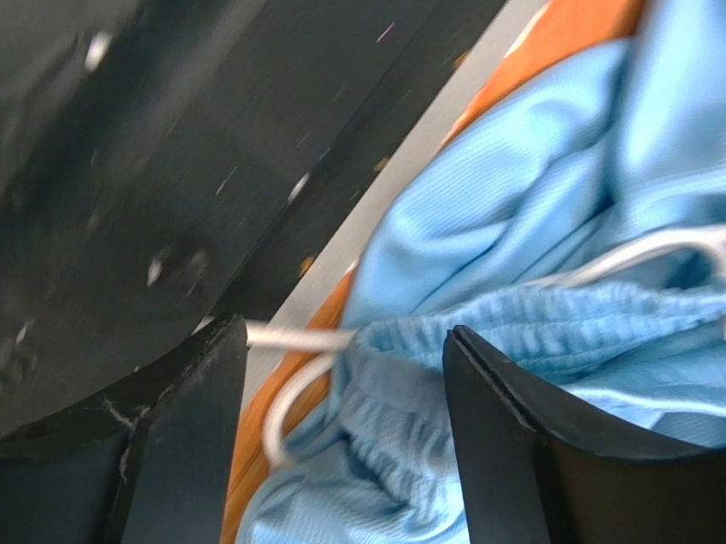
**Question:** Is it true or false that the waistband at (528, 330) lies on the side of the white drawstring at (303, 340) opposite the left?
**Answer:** true

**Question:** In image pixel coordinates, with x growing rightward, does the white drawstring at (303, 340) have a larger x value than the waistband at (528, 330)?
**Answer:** no

